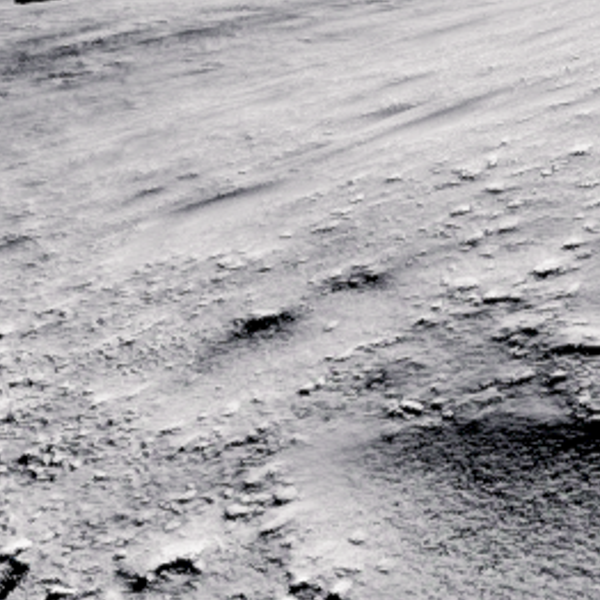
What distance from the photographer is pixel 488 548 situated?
1.35m

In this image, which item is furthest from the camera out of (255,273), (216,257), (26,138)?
(26,138)

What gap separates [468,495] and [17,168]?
963cm

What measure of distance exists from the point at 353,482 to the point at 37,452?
128cm

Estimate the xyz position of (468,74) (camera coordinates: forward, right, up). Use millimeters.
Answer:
(6558, 1467, 1985)

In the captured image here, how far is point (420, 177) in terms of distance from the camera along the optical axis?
136 inches

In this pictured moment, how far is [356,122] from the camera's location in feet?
20.8

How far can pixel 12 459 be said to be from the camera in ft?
8.08

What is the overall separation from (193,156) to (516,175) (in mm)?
4677

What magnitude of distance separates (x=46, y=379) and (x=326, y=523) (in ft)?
6.04

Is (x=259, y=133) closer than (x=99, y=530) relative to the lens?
No

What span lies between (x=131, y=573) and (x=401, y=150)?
314 centimetres

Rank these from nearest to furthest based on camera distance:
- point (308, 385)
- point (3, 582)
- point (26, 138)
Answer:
point (3, 582), point (308, 385), point (26, 138)

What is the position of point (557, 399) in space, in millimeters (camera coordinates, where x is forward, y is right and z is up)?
(1651, 567, -221)

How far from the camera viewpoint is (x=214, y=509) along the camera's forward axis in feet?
5.81

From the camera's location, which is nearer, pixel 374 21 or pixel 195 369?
pixel 195 369

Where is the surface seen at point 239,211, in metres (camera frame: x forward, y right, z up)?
(4.36, -0.37, 0.52)

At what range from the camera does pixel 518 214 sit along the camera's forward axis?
8.62ft

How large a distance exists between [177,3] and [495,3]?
54.6ft

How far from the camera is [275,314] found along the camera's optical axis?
2.68 m

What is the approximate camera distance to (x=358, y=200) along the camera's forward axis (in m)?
3.51

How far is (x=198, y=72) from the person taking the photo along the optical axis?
45.4ft
